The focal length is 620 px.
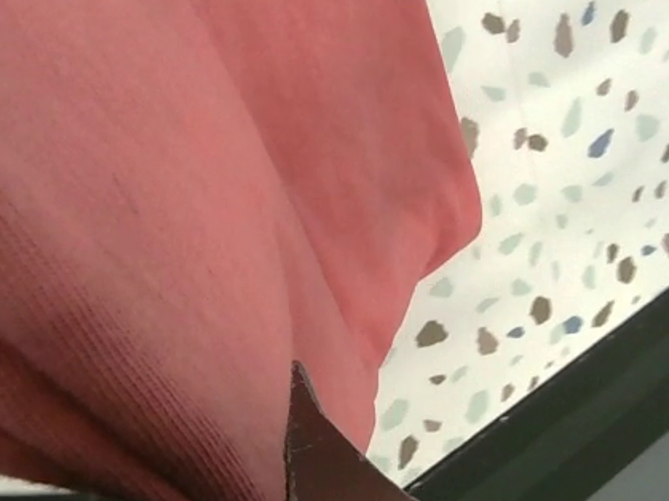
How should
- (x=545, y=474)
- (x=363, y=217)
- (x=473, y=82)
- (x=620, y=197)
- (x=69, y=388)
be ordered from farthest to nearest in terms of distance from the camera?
(x=545, y=474), (x=620, y=197), (x=473, y=82), (x=363, y=217), (x=69, y=388)

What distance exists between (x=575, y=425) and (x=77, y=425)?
0.387 meters

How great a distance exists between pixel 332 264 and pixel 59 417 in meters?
0.168

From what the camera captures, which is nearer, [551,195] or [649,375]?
[551,195]

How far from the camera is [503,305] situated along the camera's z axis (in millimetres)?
346

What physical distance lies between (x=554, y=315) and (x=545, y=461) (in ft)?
0.329

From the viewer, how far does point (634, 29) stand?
337 mm

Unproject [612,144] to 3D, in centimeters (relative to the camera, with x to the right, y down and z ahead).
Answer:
(15.3, -5.9, 35.3)

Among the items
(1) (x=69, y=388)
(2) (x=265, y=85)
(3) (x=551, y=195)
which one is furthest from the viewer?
(3) (x=551, y=195)

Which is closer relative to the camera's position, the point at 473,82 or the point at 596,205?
the point at 473,82

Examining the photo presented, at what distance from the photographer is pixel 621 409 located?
16.63 inches

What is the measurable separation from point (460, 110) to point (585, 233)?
4.78 inches

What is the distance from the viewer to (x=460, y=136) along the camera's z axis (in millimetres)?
274

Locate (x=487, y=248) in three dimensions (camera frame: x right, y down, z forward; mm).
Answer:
(79, -1, 328)

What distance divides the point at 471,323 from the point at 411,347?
0.039 m

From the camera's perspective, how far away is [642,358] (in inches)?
16.53

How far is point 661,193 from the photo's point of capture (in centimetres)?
38.7

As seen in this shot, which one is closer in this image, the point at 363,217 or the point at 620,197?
the point at 363,217

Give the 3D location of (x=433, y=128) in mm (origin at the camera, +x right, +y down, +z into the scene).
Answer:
(41, -51, 265)

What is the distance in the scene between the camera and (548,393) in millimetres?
384

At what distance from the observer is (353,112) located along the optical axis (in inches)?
9.44

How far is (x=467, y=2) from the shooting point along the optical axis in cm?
28.1

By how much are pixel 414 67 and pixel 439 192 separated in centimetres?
5.4
